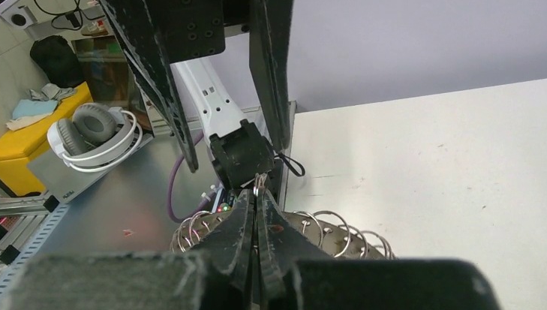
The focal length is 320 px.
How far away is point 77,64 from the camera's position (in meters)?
2.555

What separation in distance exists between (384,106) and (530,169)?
0.874ft

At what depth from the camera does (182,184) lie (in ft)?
2.037

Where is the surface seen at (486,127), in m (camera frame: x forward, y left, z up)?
(0.545, -0.351, 0.045)

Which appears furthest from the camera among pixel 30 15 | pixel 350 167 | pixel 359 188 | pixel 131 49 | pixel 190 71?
pixel 30 15

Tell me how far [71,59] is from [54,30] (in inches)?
88.37

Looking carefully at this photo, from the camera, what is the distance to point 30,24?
652mm

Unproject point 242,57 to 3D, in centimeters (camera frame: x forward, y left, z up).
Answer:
(74.1, 7.1, 22.4)

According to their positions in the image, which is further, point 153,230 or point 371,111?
point 371,111

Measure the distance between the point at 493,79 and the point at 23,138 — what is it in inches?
100.52

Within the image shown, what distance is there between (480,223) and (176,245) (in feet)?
1.404

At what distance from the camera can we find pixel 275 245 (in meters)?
0.083

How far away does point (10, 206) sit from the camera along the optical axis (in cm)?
67.8

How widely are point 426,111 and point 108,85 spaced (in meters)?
0.745

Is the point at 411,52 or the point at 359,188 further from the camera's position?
the point at 411,52

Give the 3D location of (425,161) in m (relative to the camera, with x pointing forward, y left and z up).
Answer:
(0.520, -0.239, -0.009)

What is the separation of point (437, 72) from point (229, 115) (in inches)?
20.35

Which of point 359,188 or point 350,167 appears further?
point 350,167

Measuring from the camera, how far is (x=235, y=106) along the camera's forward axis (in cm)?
45.3

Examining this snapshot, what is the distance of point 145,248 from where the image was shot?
1.687ft

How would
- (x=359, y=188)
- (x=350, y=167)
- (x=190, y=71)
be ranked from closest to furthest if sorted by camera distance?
(x=190, y=71), (x=359, y=188), (x=350, y=167)

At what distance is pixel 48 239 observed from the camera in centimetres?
59.1

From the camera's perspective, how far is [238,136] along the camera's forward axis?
17.29 inches
